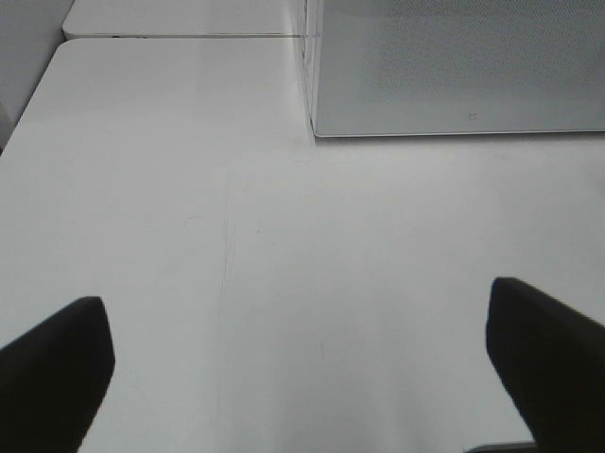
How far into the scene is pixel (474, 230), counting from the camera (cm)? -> Somewhere near 46.3 cm.
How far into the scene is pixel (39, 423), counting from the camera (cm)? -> Somewhere near 9.0 cm.
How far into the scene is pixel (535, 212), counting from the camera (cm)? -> Somewhere near 48.1 cm.
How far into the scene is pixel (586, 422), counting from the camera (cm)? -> Somewhere near 8.5 cm.
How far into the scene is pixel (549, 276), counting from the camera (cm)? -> Somewhere near 43.0 cm.
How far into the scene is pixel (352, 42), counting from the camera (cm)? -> Somewhere near 44.8 cm.
